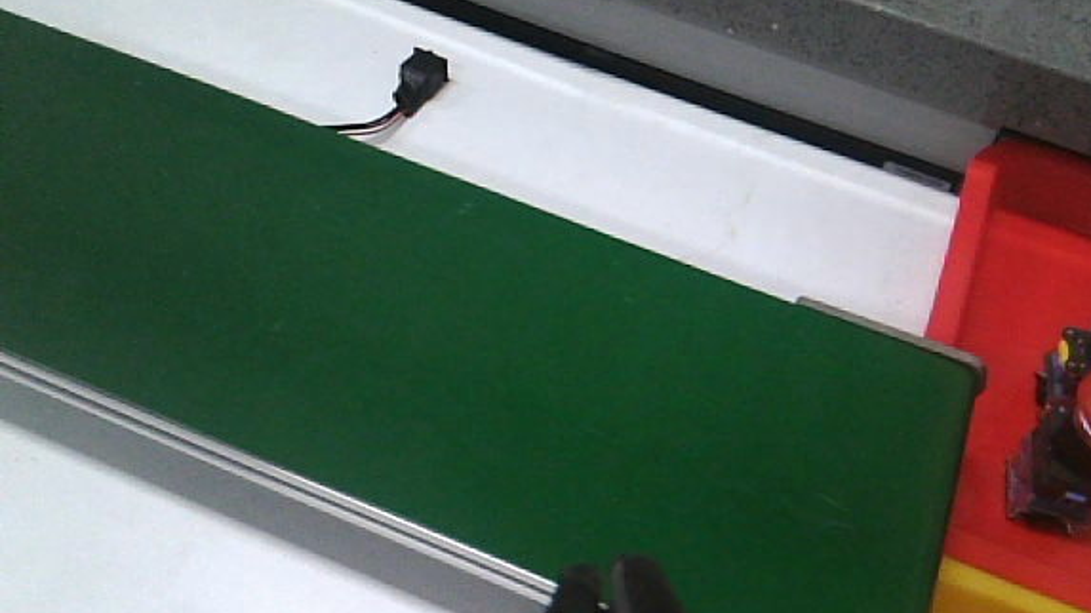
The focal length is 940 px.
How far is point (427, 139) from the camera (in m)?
0.504
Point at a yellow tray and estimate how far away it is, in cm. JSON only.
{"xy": [983, 612], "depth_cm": 36.6}
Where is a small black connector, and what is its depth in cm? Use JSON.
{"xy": [425, 73], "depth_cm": 51.4}
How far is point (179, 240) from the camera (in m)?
0.370
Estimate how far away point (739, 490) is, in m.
0.333
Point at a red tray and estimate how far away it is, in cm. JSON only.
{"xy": [1055, 225], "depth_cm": 50.5}
